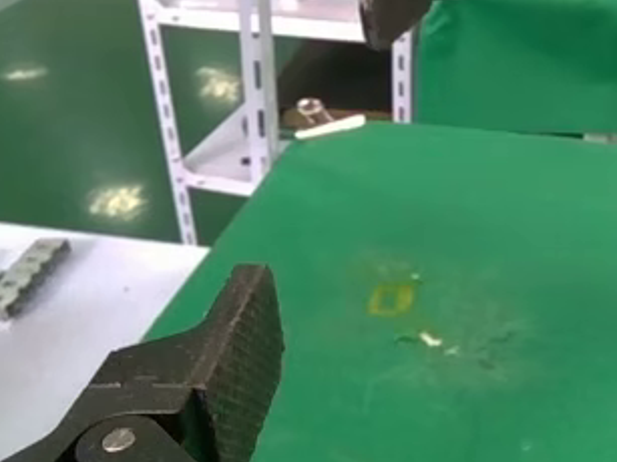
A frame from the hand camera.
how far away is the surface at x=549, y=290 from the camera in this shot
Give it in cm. 66.0cm
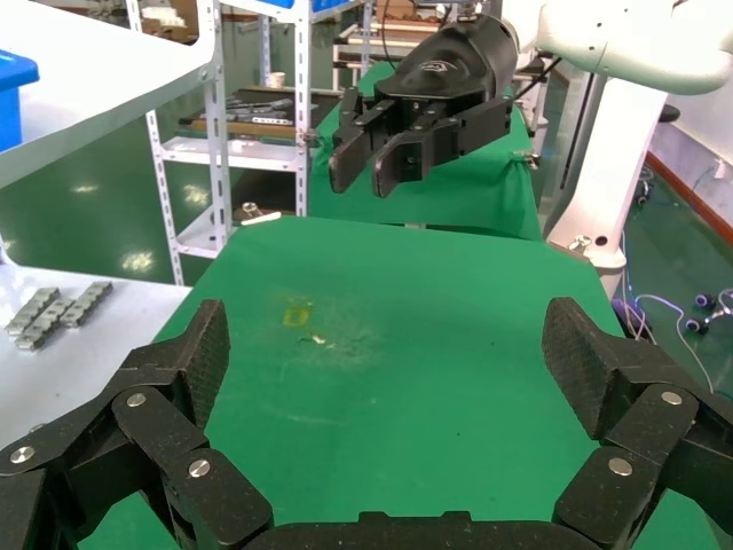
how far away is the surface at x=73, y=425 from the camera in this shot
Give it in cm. 9.8cm
